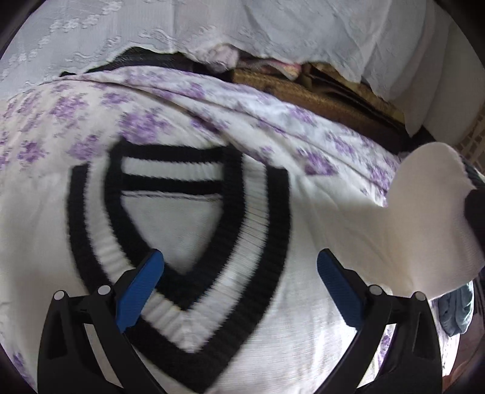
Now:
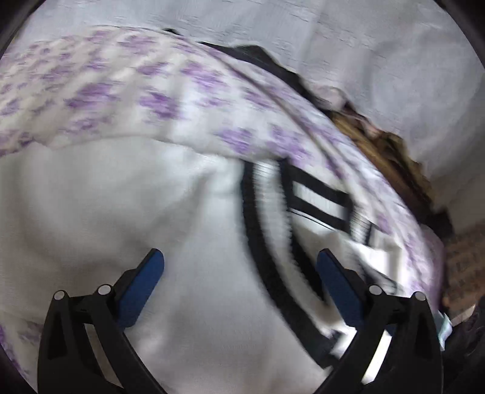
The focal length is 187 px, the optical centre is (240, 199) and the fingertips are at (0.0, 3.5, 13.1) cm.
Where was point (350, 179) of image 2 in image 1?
[231, 126]
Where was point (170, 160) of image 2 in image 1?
[25, 192]
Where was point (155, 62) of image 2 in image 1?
[34, 116]
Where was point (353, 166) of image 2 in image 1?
[239, 111]
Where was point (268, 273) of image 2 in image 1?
[85, 267]
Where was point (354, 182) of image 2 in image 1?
[240, 128]
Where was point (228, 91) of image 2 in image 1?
[84, 107]
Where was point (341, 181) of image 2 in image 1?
[218, 134]
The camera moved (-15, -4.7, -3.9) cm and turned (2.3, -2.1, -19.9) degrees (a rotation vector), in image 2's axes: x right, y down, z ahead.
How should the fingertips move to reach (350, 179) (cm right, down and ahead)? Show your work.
In image 1: (231, 126)
Lens distortion: too large to triangulate
Depth ~ 26.0 cm
Right of the camera ~ 17.7 cm
Down from the camera ~ -3.2 cm
Offset = (right, down, depth) - fingertips = (17.7, -3.2, 26.0) - (0.0, 3.5, 13.1) = (17.7, -6.7, 12.9) cm
Between the fingers? no
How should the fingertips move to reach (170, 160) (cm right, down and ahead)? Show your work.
In image 1: (25, 192)
Lens distortion: too large to triangulate
Depth ~ 14.2 cm
Right of the camera ~ -5.6 cm
Down from the camera ~ -3.2 cm
Offset = (right, down, depth) - fingertips = (-5.6, -3.2, 14.2) - (0.0, 3.5, 13.1) = (-5.6, -6.7, 1.1) cm
Between the fingers? no
